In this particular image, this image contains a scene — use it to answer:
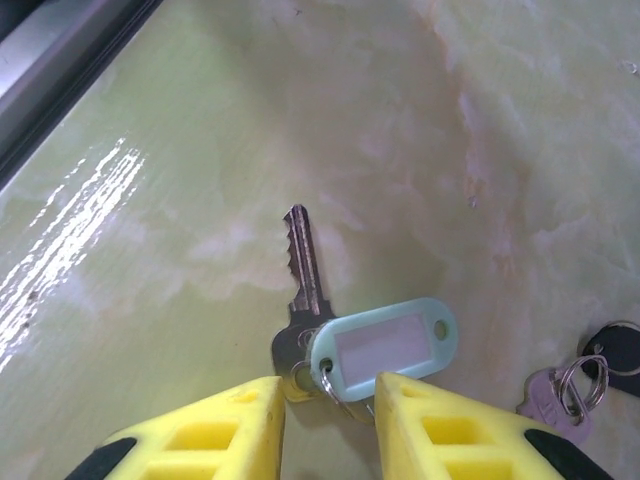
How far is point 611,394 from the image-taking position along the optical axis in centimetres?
13.8

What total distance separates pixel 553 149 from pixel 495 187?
38mm

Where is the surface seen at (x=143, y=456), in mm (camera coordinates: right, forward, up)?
(-28, 60, -33)

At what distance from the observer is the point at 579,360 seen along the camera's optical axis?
0.428 feet

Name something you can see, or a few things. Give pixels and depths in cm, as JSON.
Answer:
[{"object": "key", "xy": [303, 270], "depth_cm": 11.0}]

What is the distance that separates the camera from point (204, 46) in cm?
11.5

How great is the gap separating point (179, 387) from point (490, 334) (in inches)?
3.77

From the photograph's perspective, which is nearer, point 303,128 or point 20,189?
point 20,189

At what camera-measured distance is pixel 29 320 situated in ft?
0.284

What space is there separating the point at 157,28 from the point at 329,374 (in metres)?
0.109

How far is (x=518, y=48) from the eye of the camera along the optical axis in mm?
161

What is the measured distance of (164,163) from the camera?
104mm

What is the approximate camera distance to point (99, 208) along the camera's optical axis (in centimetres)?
9.6

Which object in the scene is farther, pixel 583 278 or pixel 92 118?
pixel 583 278

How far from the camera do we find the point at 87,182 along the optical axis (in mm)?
97

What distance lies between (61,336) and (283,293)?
5.3 centimetres

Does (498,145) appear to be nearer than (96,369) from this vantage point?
No

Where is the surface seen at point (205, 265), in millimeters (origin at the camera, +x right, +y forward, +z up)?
(-31, 102, -6)
